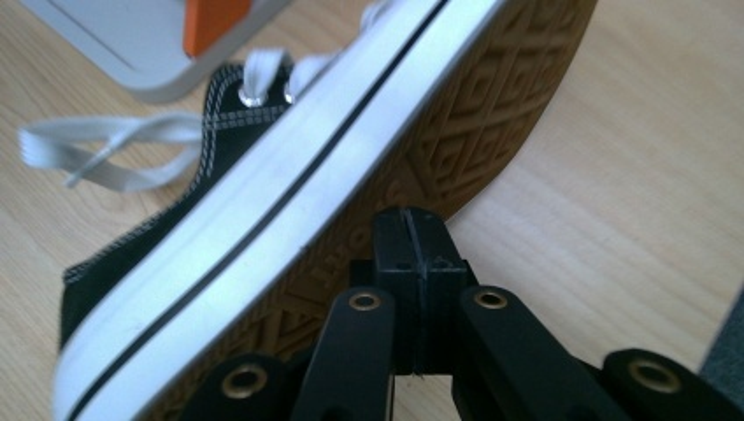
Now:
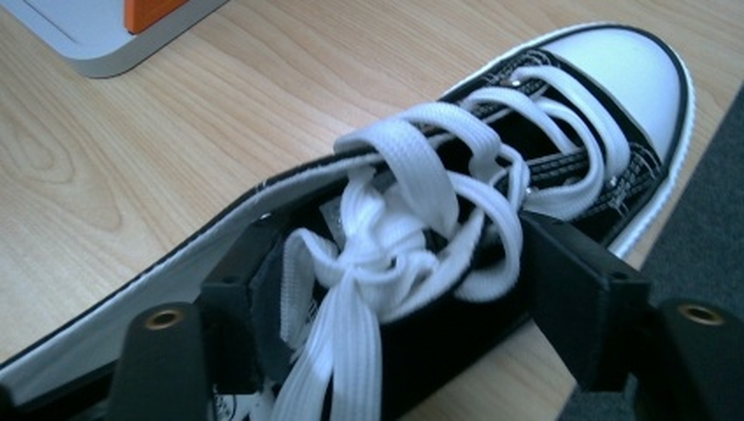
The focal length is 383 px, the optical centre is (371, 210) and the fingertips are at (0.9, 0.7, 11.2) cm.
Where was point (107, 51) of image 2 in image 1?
[167, 78]
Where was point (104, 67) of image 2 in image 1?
[162, 93]
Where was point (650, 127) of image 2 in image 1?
out of view
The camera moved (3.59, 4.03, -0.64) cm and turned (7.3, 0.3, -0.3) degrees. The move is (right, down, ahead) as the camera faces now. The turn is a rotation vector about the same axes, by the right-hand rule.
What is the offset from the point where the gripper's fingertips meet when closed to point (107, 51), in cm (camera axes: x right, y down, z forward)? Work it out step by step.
Same point in image 1: (167, 78)
Lens distortion: small
Corrected for the turn = (167, 78) rotated by (-7.3, -0.3, 0.3) degrees = (172, 129)
Parallax in y = 129 − 51 = 78 px
Pixels from centre = 129 − 210 = -81 px
Depth = (focal length × move down − pixels from centre × move ahead) / parallax = (383 × 4.03 − (-81) × (-0.64)) / 78 = (1543.49 − 51.84) / 78 = 1491.65 / 78 = 19.1 cm
Right of the camera ≈ -13.3 cm
Down from the camera ≈ -8.0 cm
From the fingertips = (right, down, depth) − fingertips = (-13.3, -8.0, 19.1) − (0.9, 0.7, 11.2) = (-14.2, -8.7, 7.9) cm
Would closing now pinch that exact spot? no
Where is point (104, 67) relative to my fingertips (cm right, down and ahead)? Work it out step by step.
Same point in image 1: (162, 93)
Lens distortion: small
Corrected for the turn = (162, 93) rotated by (-7.3, -0.3, 0.3) degrees = (166, 143)
Parallax in y = 143 − 67 = 76 px
Pixels from centre = 143 − 210 = -67 px
Depth = (focal length × move down − pixels from centre × move ahead) / parallax = (383 × 4.03 − (-67) × (-0.64)) / 76 = (1543.49 − 42.88) / 76 = 1500.61 / 76 = 19.7 cm
Right of the camera ≈ -13.9 cm
Down from the camera ≈ -7.4 cm
From the fingertips = (right, down, depth) − fingertips = (-13.9, -7.4, 19.7) − (0.9, 0.7, 11.2) = (-14.8, -8.1, 8.5) cm
Would closing now pinch that exact spot? no
